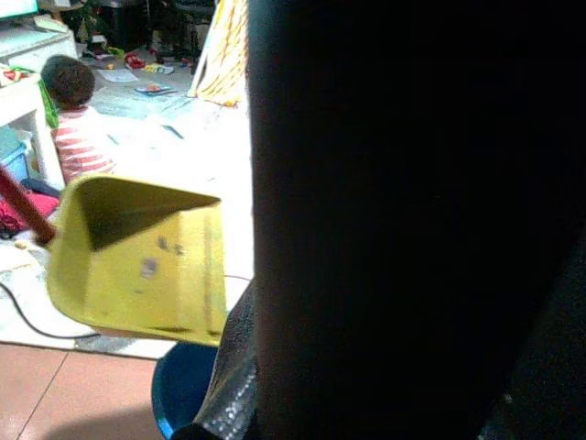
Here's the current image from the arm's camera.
Input: What is the distance between the camera and the surface at (396, 324) (centimeters)?
Output: Approximately 6.6 cm.
Input: Depth comparison between the surface at (23, 304) and the surface at (282, 247): which is farther?
Output: It would be the surface at (23, 304).
Input: What depth would a depth sensor at the camera report for the surface at (71, 157) (centimeters)?
Output: Around 136.5 cm.
Input: How far is the surface at (322, 98) from where the picture was taken (centimeters)?
Output: 6.0 cm from the camera.
